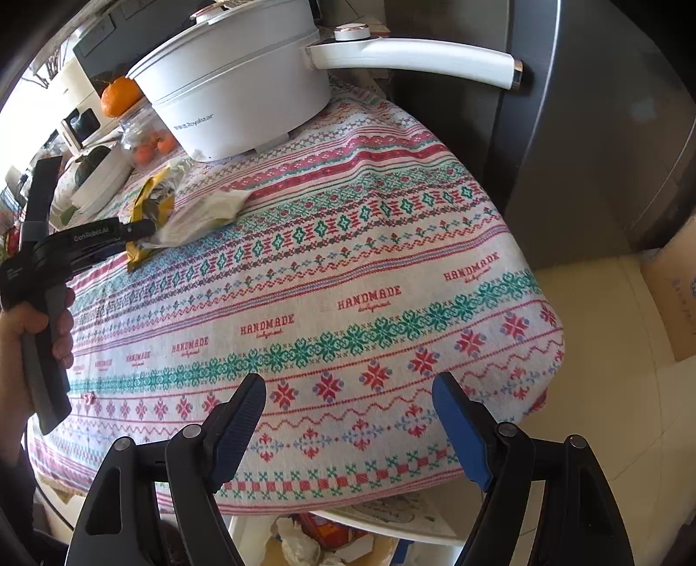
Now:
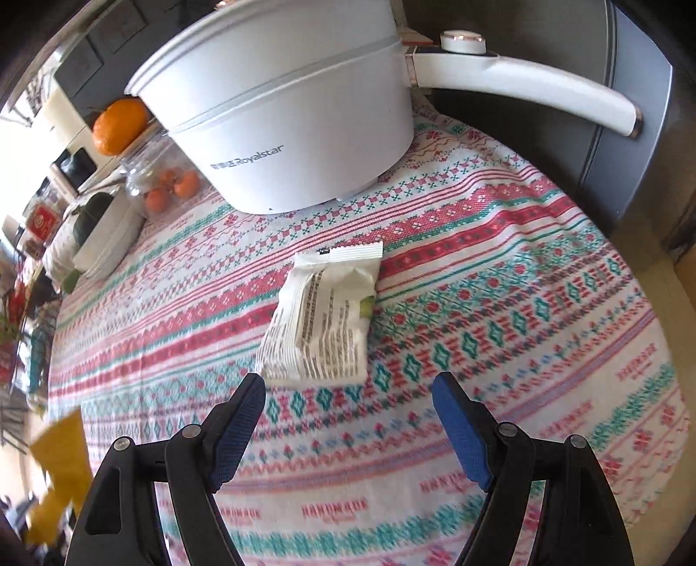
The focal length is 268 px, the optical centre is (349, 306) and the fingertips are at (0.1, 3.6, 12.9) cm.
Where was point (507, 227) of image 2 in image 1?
[359, 162]
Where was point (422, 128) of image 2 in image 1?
[338, 100]
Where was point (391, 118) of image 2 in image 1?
[297, 92]
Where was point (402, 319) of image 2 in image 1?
[262, 220]
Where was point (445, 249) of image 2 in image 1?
[308, 178]
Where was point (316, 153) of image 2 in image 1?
[236, 119]
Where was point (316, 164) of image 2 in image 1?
[236, 126]
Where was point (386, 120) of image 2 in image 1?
[288, 95]
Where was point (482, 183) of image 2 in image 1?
[357, 135]
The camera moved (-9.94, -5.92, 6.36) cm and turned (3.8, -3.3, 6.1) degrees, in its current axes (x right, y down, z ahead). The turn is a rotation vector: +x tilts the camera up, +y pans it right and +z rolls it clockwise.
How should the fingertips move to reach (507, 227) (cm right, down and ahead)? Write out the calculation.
In image 1: (359, 162)
Lens distortion: too large to triangulate
Estimated depth ≈ 15.6 cm
Right of the camera ≈ 10.8 cm
Down from the camera ≈ -5.4 cm
Offset = (right, down, depth) - fingertips = (10.8, -5.4, 15.6) - (0.1, 3.6, 12.9) = (10.7, -9.0, 2.7) cm
Would the fingertips close on that exact spot? no
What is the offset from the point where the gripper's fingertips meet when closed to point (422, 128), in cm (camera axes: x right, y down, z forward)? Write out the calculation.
In image 1: (338, 100)
Lens distortion: too large to triangulate
Estimated depth ≈ 22.6 cm
Right of the camera ≈ 7.5 cm
Down from the camera ≈ -18.4 cm
Offset = (right, down, depth) - fingertips = (7.5, -18.4, 22.6) - (0.1, 3.6, 12.9) = (7.4, -22.0, 9.7) cm
Would the fingertips close on that exact spot? no
